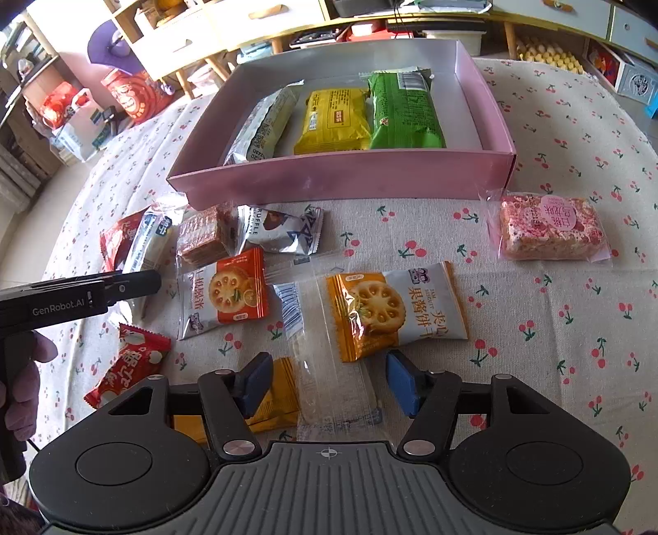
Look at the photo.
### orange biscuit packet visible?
Yes.

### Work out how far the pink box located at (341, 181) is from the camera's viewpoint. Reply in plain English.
The pink box located at (341, 181) has a depth from the camera of 19.2 cm.

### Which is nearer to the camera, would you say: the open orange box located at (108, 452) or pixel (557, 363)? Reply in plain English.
No open orange box in view, so I can't say.

